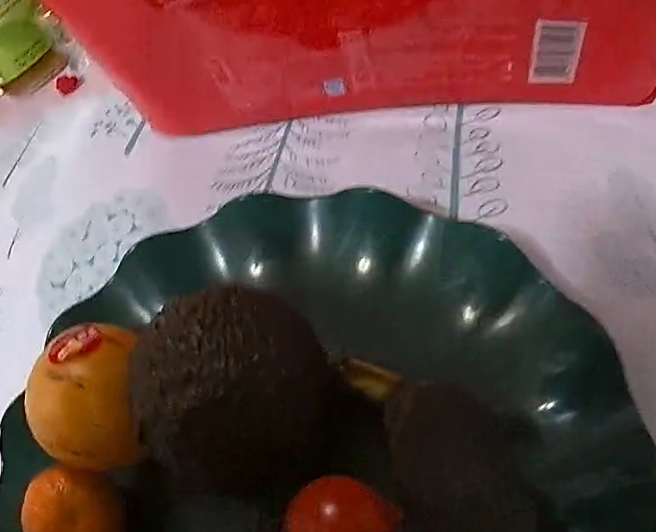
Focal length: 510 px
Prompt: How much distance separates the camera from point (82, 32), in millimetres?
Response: 193 millimetres.

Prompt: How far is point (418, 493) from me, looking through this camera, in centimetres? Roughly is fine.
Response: 12 centimetres.

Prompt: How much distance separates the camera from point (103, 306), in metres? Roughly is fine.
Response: 0.19 metres.

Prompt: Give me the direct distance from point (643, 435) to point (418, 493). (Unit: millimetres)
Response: 71 millimetres.

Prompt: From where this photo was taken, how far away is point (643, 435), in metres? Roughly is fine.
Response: 0.12 metres.

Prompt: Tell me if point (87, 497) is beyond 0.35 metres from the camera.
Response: No.

